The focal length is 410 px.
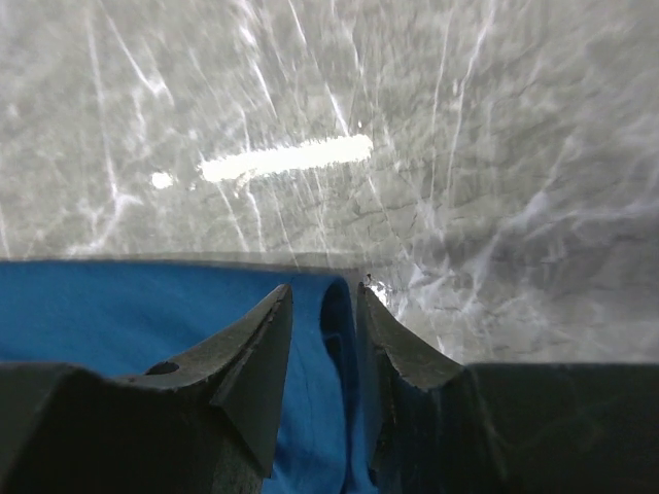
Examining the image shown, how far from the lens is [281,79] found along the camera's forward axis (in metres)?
0.17

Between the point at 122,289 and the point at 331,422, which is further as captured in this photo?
the point at 122,289

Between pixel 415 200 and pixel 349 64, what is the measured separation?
5.9cm

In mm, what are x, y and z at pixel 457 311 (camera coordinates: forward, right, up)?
(168, 50, -28)

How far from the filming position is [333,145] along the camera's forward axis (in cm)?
17.0

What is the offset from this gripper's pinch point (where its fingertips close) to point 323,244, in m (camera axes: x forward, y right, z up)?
(0.035, -0.001, 0.019)

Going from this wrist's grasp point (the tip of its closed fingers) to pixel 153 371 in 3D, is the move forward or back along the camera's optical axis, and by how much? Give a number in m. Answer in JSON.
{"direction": "back", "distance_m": 0.075}

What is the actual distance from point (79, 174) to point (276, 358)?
0.19 metres

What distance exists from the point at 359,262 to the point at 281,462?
0.13m

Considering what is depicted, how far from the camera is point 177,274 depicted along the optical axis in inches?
8.83

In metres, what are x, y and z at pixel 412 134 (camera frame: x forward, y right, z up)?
(0.156, 0.029, 0.043)

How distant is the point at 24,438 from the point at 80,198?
25.3 centimetres

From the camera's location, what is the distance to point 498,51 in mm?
137

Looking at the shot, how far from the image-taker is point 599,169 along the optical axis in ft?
0.44

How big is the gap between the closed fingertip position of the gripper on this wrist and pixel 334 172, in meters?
0.06

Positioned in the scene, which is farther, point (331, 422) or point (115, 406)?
point (331, 422)

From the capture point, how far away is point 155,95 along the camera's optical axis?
7.85 inches

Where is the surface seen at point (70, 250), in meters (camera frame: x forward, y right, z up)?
(0.261, -0.173, -0.004)

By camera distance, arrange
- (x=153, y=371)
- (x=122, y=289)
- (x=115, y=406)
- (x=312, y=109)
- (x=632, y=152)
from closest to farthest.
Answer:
(x=115, y=406)
(x=153, y=371)
(x=632, y=152)
(x=312, y=109)
(x=122, y=289)

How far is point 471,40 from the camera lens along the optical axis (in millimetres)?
139

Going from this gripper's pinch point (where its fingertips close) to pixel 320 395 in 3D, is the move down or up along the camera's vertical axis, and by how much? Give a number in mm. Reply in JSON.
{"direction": "down", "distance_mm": 57}

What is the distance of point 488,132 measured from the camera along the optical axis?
0.14 meters

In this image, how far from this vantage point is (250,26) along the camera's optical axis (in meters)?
0.17

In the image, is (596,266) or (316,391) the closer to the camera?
(596,266)

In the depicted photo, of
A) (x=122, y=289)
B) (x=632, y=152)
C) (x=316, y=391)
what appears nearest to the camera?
(x=632, y=152)

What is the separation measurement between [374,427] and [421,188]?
97 mm

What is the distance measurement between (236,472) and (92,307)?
234mm
